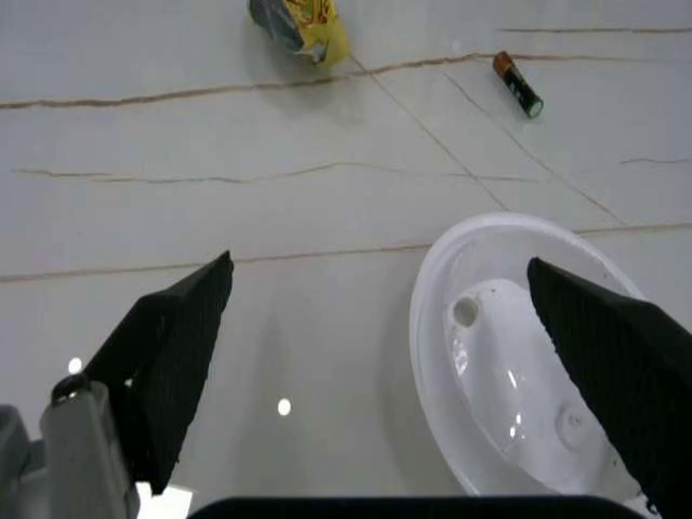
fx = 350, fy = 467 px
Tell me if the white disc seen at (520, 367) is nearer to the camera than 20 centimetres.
yes

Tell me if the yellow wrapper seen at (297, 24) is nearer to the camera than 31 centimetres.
yes

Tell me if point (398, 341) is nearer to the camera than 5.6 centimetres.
no

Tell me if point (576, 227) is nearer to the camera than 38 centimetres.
yes

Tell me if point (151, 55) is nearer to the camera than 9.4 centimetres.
no

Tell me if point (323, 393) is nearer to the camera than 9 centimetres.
no

